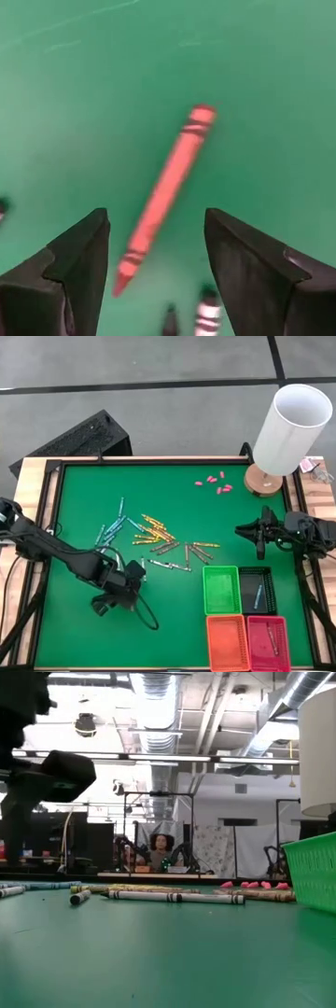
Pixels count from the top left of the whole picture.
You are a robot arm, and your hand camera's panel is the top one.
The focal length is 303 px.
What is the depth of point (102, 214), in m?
0.100
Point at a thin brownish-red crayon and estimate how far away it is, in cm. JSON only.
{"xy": [164, 190], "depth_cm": 14.0}
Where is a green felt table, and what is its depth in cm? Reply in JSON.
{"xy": [294, 56], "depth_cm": 14.1}
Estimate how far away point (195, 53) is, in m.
0.144
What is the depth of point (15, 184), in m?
0.154
